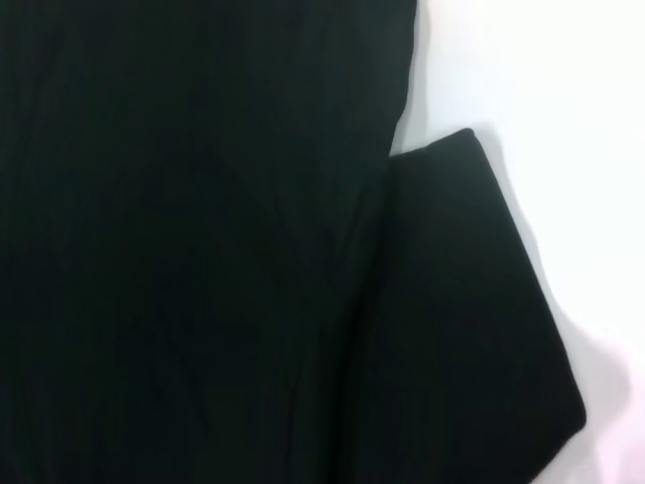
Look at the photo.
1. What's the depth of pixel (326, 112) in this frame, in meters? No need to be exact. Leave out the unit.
0.29
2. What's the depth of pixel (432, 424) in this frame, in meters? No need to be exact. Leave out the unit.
0.24
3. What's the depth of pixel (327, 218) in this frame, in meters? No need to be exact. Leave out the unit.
0.27
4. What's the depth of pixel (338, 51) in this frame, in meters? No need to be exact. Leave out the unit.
0.29
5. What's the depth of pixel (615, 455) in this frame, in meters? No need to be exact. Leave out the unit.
0.22
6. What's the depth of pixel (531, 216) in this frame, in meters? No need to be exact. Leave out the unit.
0.24
